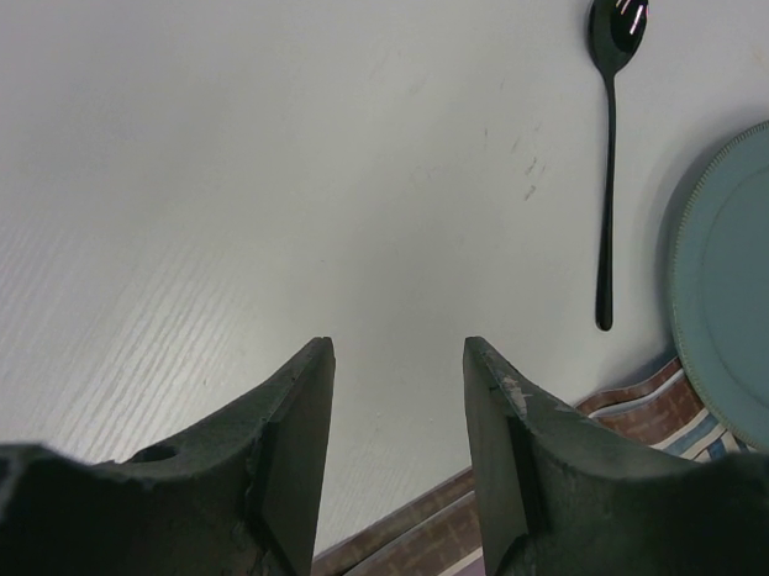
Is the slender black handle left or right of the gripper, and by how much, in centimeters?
12.3 cm right
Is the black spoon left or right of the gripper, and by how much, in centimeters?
12.9 cm right
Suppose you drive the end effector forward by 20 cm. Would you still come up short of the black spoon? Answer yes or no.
Yes
